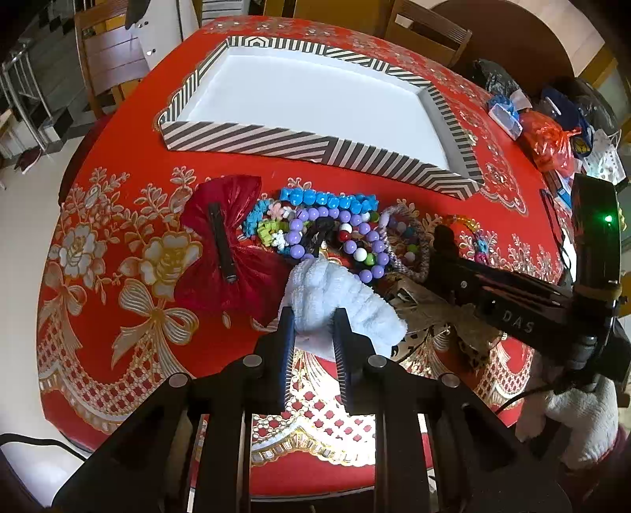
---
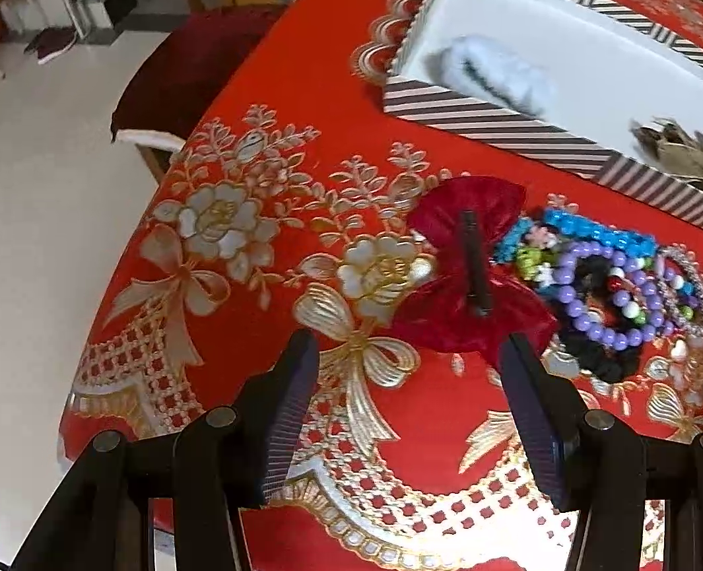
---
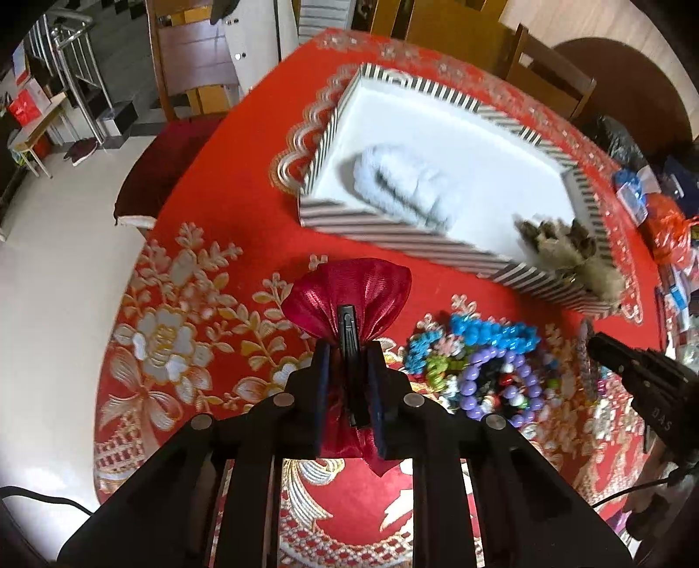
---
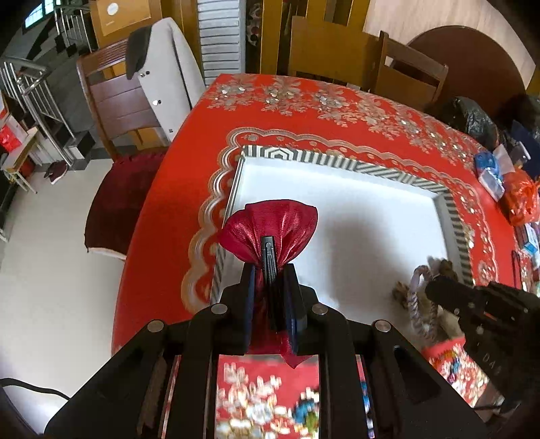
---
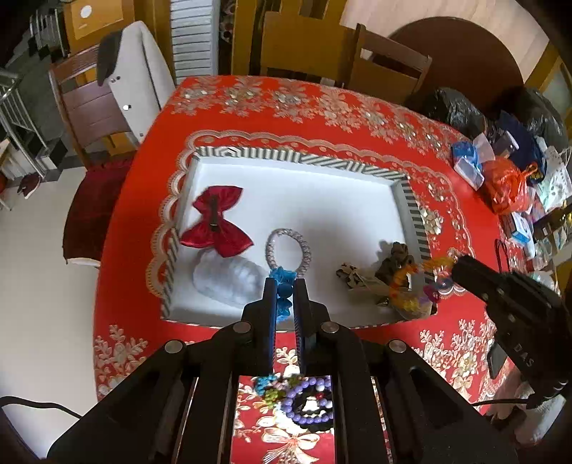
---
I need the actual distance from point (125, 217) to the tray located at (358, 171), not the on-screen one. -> 13.6 inches
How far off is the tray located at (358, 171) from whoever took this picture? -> 12.4 inches
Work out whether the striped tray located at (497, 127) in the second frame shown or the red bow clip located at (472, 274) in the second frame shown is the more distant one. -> The striped tray
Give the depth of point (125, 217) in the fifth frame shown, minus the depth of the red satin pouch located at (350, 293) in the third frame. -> 4.9 inches
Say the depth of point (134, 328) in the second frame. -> 8.0 inches
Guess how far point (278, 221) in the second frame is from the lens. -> 8.7 inches
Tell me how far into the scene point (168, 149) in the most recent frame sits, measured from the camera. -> 12.0 inches
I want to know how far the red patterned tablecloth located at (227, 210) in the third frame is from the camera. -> 7.1 inches
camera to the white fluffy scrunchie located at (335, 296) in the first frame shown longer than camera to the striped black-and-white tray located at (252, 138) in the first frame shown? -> No
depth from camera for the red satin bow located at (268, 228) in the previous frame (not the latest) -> 4.9 inches
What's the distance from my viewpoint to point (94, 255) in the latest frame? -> 19.1 inches
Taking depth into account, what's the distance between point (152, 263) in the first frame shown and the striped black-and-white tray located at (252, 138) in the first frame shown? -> 4.9 inches
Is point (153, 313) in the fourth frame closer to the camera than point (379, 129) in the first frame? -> Yes
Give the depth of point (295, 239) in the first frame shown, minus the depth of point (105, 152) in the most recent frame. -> -38.0 inches
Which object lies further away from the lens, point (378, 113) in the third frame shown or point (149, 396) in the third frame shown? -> Point (378, 113) in the third frame shown
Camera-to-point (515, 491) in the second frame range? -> 6.7 inches
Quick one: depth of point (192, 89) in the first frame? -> 7.3 inches
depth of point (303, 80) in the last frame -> 30.8 inches
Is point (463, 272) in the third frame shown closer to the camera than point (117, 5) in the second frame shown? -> Yes
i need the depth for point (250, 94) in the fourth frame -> 14.3 inches
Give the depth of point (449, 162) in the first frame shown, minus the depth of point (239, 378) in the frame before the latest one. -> 3.9 inches
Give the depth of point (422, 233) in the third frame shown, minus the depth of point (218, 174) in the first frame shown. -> -1.1 inches
